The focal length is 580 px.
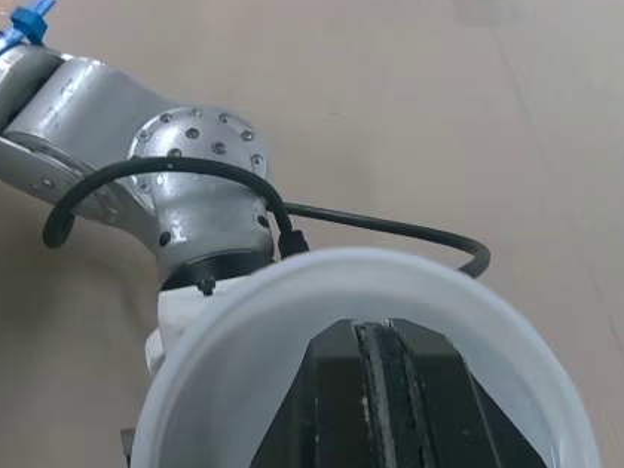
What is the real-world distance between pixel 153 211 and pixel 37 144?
0.055 metres

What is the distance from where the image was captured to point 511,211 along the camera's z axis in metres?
0.345

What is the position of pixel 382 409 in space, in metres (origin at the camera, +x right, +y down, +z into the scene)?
(0.008, 0.020, 0.065)

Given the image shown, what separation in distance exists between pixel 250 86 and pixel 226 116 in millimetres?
151

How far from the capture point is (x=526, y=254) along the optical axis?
0.324 m

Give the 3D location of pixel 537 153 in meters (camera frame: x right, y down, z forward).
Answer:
(0.148, -0.052, 0.384)

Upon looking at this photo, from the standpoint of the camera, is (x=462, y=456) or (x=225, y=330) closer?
(x=462, y=456)

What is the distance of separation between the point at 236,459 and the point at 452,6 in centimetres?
48.5

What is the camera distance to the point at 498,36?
0.477 metres

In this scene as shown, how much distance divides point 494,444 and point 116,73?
0.777 feet

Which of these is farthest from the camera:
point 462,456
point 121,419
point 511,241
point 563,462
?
point 511,241

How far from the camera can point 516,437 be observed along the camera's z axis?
0.216ft

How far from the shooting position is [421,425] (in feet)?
0.206

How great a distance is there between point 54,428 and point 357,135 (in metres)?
0.239

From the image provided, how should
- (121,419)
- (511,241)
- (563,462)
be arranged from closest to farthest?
(563,462) < (121,419) < (511,241)

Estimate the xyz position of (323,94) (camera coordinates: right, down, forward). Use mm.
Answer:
(8, -93, 398)

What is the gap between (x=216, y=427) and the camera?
0.087 metres

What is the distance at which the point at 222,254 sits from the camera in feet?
0.704

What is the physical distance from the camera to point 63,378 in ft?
0.810

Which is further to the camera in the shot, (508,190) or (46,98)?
(508,190)

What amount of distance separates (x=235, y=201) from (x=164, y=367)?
0.148m

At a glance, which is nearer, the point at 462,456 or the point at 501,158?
the point at 462,456

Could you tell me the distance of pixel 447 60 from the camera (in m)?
0.446
